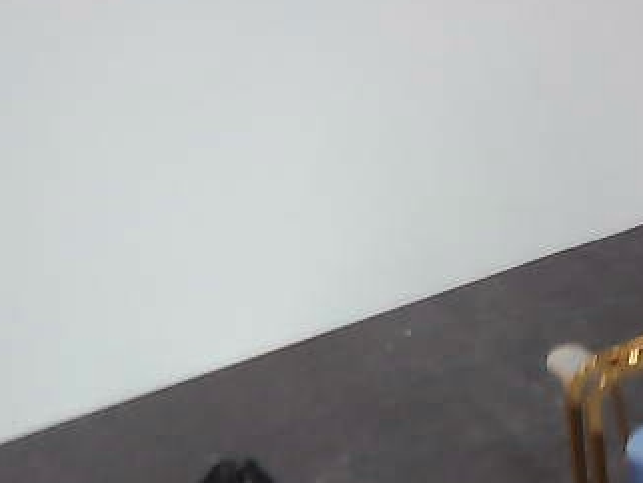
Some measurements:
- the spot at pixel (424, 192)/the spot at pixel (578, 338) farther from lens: spot at pixel (424, 192)
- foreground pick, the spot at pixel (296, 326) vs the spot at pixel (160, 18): spot at pixel (160, 18)
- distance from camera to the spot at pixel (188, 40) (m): 0.729
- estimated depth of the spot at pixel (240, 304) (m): 0.801
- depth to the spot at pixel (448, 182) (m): 0.840
